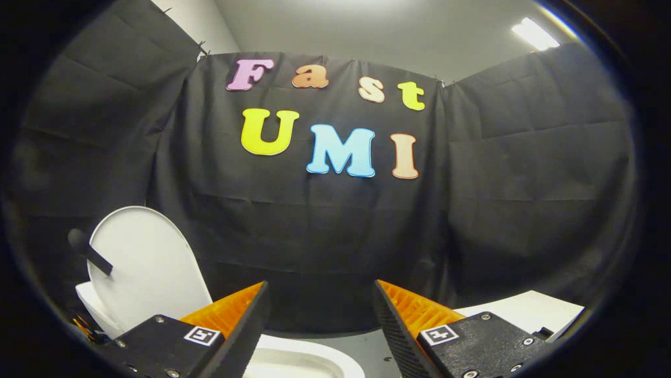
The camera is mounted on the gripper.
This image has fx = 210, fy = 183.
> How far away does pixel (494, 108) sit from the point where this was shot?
35.3 inches.
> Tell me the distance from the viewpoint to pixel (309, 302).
36.4 inches.
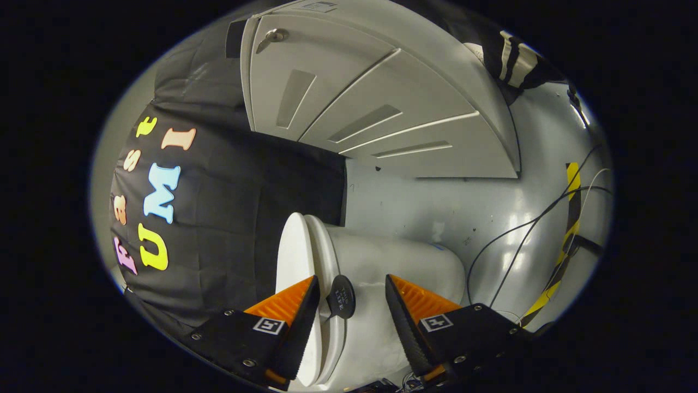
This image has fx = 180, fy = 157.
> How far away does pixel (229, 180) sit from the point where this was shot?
29.9 inches.
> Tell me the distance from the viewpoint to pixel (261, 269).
31.0 inches.
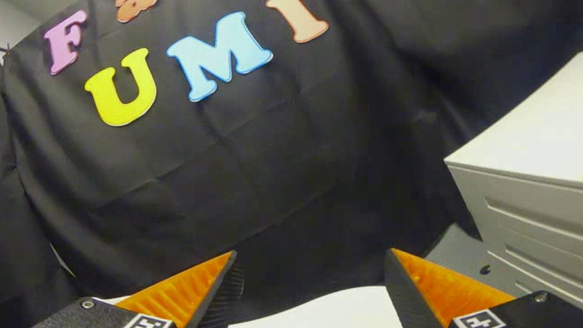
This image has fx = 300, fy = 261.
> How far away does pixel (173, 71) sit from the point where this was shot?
39.4 inches.
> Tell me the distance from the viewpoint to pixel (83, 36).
38.5 inches.
